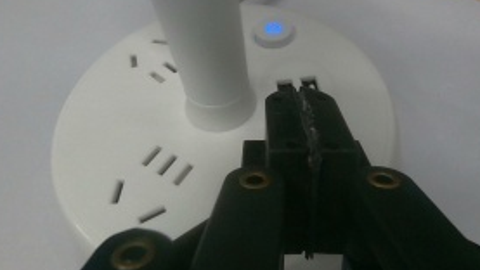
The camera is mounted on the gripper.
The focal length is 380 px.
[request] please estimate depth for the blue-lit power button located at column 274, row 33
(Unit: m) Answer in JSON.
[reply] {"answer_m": 0.147}
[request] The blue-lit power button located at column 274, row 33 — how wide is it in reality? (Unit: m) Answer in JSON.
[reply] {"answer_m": 0.016}
